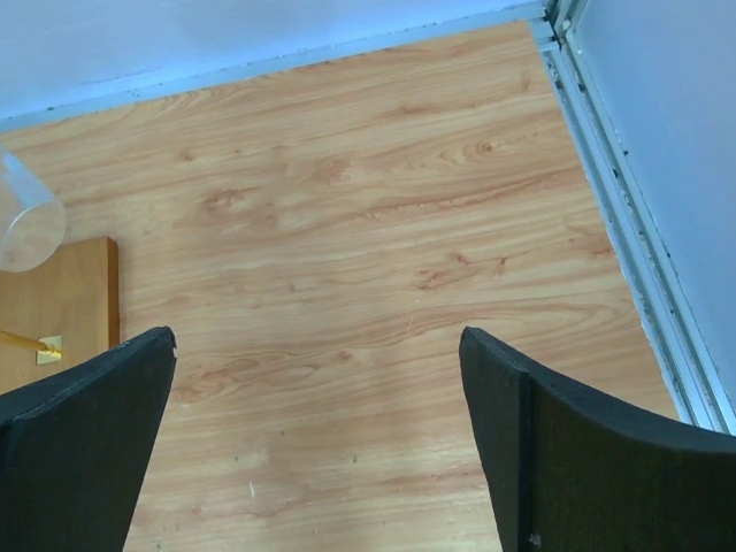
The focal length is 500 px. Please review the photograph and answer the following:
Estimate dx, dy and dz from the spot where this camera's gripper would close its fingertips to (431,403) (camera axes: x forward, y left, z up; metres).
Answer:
(0.282, -0.070, -0.091)

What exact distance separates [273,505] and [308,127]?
37.2cm

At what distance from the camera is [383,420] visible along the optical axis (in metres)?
0.428

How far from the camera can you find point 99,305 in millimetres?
453

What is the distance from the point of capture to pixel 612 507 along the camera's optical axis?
7.0cm

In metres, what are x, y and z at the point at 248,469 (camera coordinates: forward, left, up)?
(0.419, 0.103, -0.167)

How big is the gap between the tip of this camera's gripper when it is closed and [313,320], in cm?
31.4

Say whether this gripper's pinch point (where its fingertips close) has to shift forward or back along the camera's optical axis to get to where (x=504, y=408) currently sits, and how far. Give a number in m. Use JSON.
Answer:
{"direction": "back", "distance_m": 0.036}

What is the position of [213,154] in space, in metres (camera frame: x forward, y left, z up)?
(0.523, 0.168, 0.131)

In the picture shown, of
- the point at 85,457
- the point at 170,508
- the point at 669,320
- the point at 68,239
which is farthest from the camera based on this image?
the point at 68,239

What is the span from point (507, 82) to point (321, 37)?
0.709ft

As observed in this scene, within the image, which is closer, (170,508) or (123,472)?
(123,472)

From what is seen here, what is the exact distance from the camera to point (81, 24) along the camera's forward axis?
485 millimetres

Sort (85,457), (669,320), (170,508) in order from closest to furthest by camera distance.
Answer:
(85,457)
(170,508)
(669,320)

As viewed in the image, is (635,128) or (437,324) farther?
(635,128)

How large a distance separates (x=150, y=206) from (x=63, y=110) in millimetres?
189

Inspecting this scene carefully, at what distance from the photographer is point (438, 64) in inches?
21.46

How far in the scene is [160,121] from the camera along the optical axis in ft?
1.776

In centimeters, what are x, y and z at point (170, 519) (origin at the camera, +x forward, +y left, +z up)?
(40.9, 16.8, -20.7)

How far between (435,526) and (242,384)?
7.92 inches

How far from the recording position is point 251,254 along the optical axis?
0.483 meters

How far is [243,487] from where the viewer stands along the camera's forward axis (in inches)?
16.33

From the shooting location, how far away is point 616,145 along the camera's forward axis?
521 mm

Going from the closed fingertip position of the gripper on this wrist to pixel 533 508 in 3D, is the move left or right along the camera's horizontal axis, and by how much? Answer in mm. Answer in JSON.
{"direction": "right", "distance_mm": 48}

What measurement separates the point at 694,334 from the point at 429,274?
0.234 meters

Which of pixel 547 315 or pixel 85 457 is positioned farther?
pixel 547 315

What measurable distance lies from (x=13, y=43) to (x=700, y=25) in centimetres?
63.8
